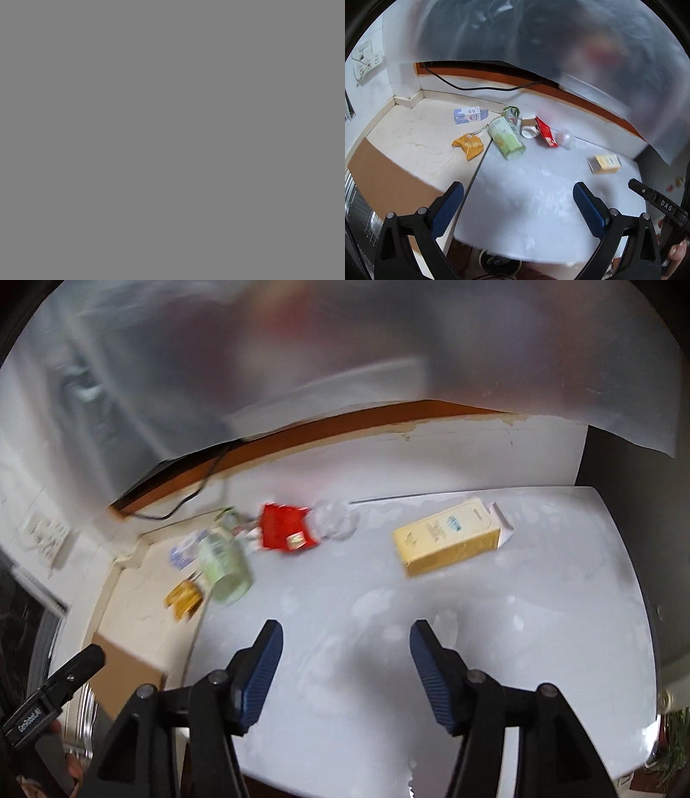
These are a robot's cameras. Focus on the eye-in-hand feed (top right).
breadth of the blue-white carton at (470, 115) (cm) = 4.9
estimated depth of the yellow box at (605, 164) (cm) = 33.0
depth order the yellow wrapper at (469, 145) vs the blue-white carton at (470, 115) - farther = blue-white carton
